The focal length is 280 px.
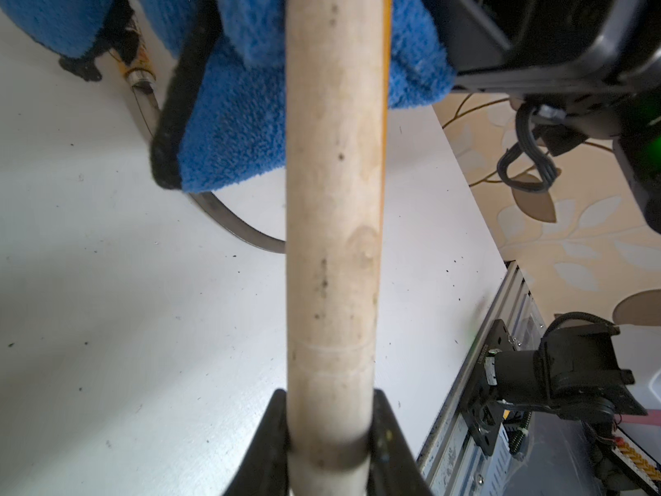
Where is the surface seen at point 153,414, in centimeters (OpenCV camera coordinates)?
(-9.9, 8.8, 15.5)

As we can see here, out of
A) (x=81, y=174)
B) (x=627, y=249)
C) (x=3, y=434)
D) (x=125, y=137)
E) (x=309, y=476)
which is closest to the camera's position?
(x=309, y=476)

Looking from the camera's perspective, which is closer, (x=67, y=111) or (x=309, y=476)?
(x=309, y=476)

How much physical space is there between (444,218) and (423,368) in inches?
9.16

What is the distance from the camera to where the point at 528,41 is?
0.076 metres

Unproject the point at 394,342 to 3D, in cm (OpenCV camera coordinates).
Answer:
(6.9, 9.4, 29.6)

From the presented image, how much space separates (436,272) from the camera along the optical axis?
0.387m

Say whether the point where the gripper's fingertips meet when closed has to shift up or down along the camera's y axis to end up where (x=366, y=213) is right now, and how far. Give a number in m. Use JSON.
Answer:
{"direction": "up", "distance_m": 0.056}

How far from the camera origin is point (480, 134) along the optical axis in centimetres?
58.3

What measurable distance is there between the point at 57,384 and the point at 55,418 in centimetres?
1.5

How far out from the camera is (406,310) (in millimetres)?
323

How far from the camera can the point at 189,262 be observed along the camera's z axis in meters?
0.188

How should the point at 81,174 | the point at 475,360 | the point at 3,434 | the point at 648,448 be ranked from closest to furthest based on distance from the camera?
1. the point at 3,434
2. the point at 81,174
3. the point at 475,360
4. the point at 648,448

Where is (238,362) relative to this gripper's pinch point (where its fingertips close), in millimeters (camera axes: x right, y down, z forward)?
(-63, 24, 96)

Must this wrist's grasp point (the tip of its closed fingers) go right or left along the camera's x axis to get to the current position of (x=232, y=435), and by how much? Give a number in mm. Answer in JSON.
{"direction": "left", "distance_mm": 62}

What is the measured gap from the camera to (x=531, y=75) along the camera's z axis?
7.9 centimetres

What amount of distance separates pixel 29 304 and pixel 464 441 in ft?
1.322

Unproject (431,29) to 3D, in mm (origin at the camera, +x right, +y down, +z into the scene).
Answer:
(27, -55, 74)

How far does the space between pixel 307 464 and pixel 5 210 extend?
7.45 inches

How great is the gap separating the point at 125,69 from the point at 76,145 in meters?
0.066

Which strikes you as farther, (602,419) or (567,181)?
(567,181)

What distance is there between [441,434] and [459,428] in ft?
0.128

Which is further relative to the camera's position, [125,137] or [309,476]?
[125,137]

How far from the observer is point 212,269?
7.76 inches

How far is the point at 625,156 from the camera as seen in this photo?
0.150 meters

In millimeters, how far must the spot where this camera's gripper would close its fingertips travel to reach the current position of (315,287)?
59

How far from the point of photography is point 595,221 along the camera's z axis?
0.513 m
